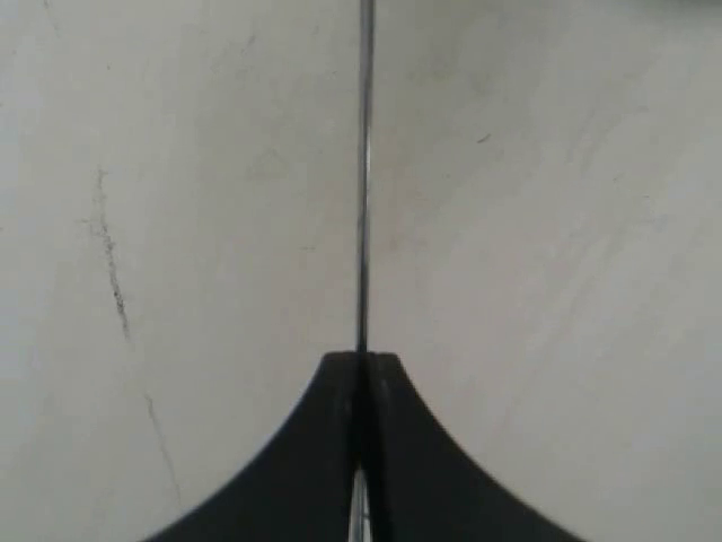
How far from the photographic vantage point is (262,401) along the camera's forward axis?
0.22m

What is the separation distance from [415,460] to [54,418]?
0.21 meters

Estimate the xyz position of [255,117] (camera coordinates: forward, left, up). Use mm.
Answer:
(188, 35, 43)

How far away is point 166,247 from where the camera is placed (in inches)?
8.04

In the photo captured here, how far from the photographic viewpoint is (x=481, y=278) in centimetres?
19.4

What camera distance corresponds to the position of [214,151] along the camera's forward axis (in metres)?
0.19

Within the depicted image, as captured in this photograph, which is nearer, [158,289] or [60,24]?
[60,24]

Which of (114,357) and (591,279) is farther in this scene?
(114,357)

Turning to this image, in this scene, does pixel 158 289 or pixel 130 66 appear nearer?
pixel 130 66

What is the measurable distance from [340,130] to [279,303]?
0.220ft

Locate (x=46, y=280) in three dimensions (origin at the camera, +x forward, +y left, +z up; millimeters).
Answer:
(213, 119, -13)

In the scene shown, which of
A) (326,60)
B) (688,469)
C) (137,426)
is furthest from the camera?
(137,426)

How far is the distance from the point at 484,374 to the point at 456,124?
0.298 feet

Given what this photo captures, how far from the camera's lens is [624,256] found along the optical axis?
0.19 meters

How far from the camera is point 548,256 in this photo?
0.622 feet

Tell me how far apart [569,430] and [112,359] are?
17.7 cm

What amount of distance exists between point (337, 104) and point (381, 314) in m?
0.08

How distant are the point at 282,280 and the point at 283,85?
6.8cm

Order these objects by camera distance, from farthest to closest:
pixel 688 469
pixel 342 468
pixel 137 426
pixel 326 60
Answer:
pixel 137 426 → pixel 688 469 → pixel 326 60 → pixel 342 468

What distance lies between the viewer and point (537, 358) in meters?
0.20

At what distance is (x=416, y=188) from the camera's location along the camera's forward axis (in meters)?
0.19

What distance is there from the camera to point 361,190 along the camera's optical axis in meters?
0.19

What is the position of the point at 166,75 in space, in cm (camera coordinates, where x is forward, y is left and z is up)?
(18.7, 6.4, 5.7)
